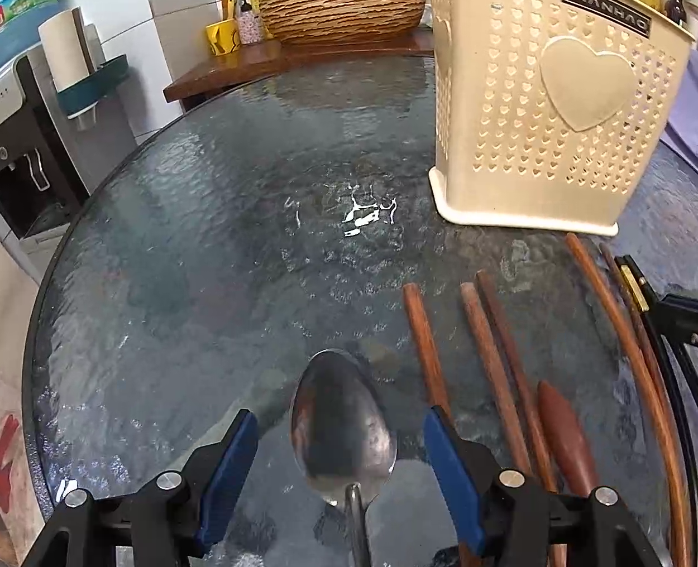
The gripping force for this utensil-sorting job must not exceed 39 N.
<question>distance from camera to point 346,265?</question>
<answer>0.180 meters</answer>
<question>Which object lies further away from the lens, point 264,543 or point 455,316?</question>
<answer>Point 455,316</answer>
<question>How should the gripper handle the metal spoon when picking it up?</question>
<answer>Close the jaws gently around the spoon and lift it slowly so that it does not slip or scrape the table.</answer>
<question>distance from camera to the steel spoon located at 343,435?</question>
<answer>0.109 meters</answer>
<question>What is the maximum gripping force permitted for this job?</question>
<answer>The maximum permitted gripping force is 39 N.</answer>
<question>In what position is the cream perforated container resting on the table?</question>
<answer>Standing upright</answer>
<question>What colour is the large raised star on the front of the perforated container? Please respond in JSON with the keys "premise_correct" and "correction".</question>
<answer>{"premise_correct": false, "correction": "The large raised shape on the front of the container is a heart, not a star, and it is cream-coloured."}</answer>
